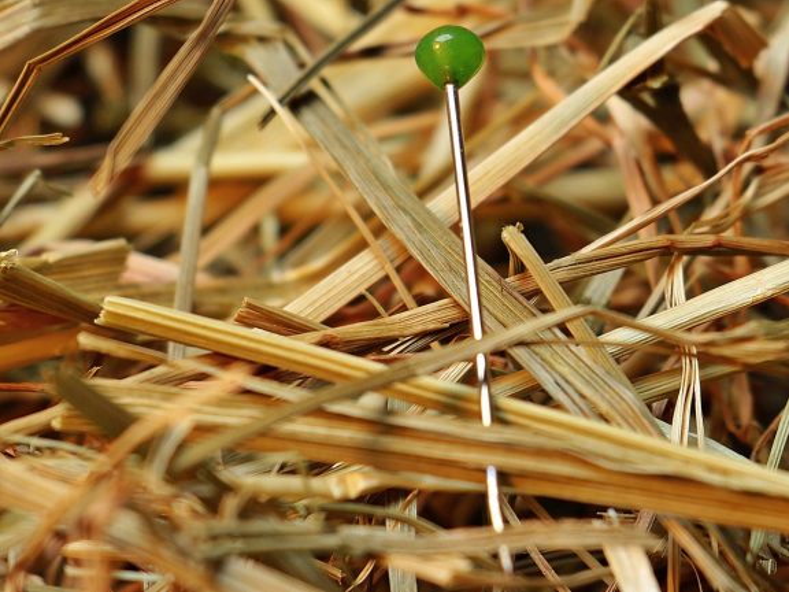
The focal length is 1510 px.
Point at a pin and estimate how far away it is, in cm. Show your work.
Position in the image: (452, 76)
Edge pixels: (448, 26), (506, 569)
Size in the image = sqrt((506 - 448)^2 + (569 - 26)^2) = 546 px
True size ≈ 3.3 cm
Distance from the camera = focal length * true size / size in the image = 1510 * 3.3 / 546 = 9.1 cm
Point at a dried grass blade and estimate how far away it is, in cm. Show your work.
Position in the image: (517, 154)
Edge pixels: (291, 310), (722, 2)
Size in the image = sqrt((722 - 291)^2 + (310 - 2)^2) = 530 px
True size ≈ 3.5 cm
Distance from the camera = focal length * true size / size in the image = 1510 * 3.5 / 530 = 10.0 cm
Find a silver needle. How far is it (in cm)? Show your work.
Position in the image: (473, 304)
Edge pixels: (452, 87), (510, 572)
Size in the image = sqrt((510 - 452)^2 + (572 - 87)^2) = 488 px
True size ≈ 2.9 cm
Distance from the camera = focal length * true size / size in the image = 1510 * 2.9 / 488 = 9.0 cm
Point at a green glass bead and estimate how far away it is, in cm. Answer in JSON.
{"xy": [449, 55], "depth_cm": 9.1}
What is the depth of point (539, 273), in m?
0.089
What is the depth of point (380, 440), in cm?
8.0
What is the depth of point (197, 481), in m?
0.079
